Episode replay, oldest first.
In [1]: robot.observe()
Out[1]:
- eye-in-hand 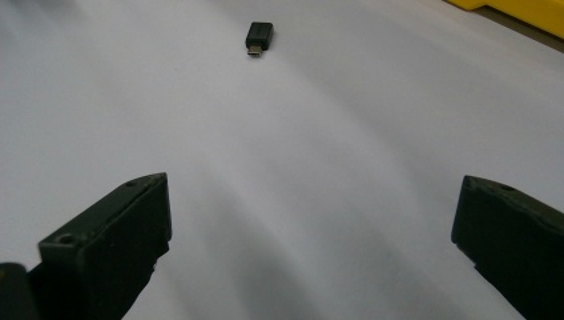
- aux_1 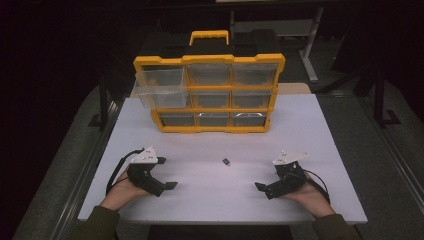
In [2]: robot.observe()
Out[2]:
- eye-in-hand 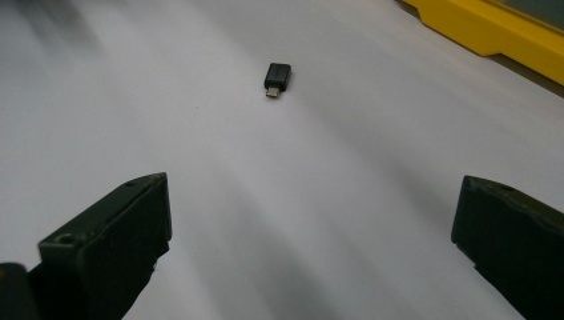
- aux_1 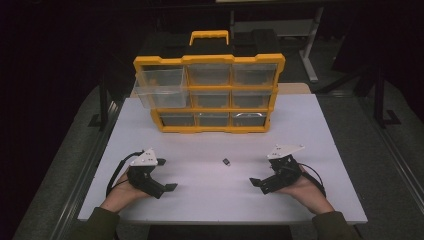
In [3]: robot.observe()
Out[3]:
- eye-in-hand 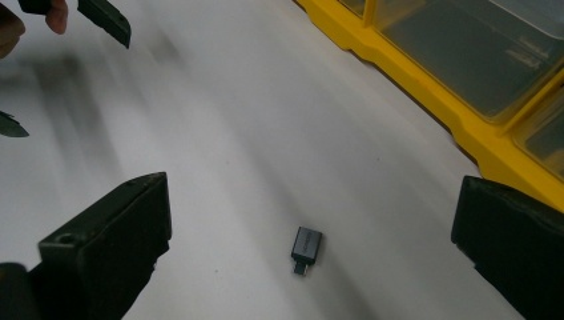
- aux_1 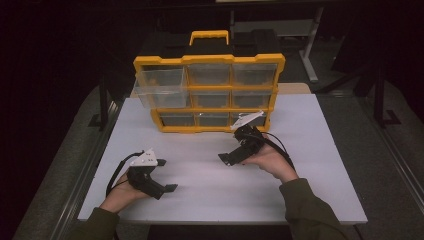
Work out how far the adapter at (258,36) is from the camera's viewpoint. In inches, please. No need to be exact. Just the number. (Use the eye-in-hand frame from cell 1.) 7
